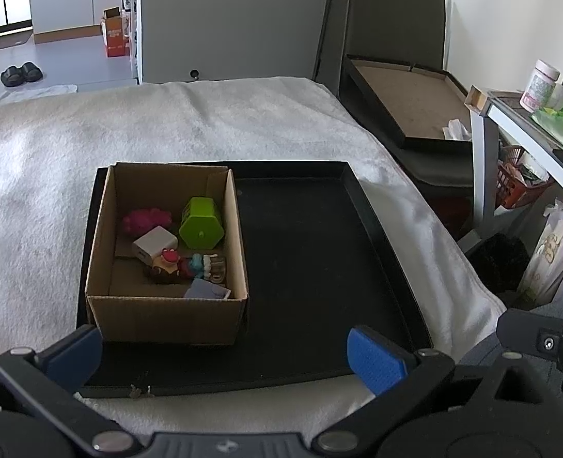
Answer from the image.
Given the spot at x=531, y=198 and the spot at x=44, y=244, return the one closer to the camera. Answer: spot at x=44, y=244
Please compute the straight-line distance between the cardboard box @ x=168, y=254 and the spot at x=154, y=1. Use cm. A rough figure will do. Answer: 144
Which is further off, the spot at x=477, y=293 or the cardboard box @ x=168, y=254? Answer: spot at x=477, y=293
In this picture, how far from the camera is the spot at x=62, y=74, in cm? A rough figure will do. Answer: 176
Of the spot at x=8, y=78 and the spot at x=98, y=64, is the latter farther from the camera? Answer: Yes.
